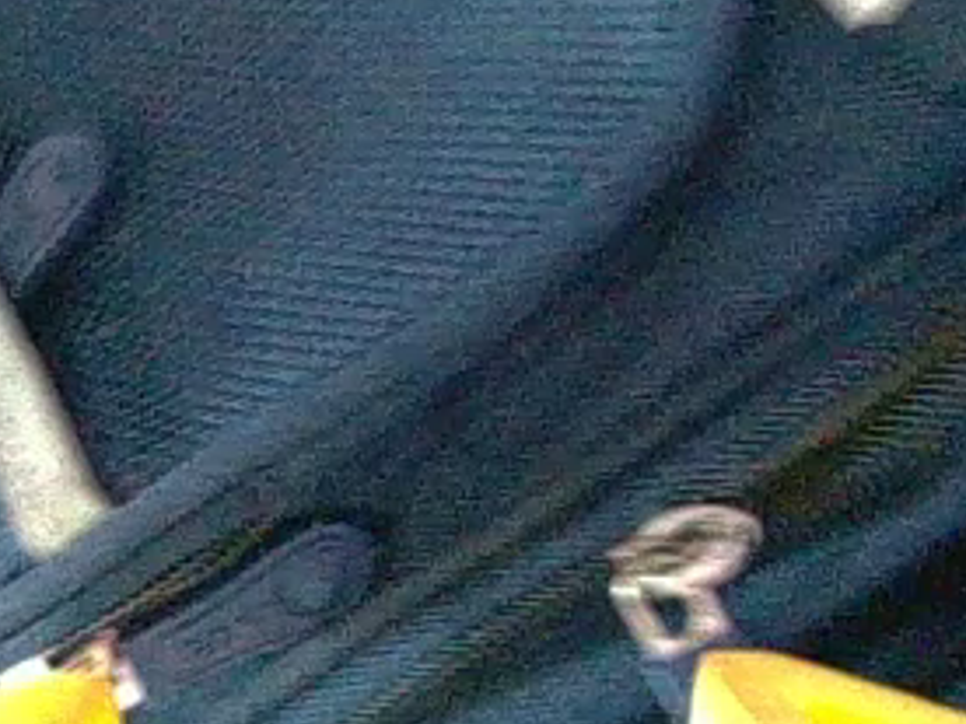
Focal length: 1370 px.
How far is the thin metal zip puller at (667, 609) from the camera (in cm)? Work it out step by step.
Real size ≈ 1.9 cm
Endpoints: (648, 675), (699, 505)
Apparent size = √((699 − 648)² + (675 − 505)²) = 177 px
Depth = focal length × real size / apparent size = 1370 × 1.9 / 177 = 14.7 cm
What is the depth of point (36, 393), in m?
0.152
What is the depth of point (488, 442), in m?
0.151
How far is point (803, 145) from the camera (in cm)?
14.7
